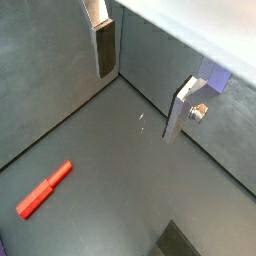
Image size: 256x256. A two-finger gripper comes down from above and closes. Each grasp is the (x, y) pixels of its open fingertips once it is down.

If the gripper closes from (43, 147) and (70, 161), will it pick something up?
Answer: No

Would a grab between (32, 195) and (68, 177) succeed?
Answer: No

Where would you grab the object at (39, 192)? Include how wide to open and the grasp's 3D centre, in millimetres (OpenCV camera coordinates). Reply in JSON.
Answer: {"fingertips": [[33, 186], [57, 198]], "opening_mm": 53, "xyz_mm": [-145, 86, 283]}

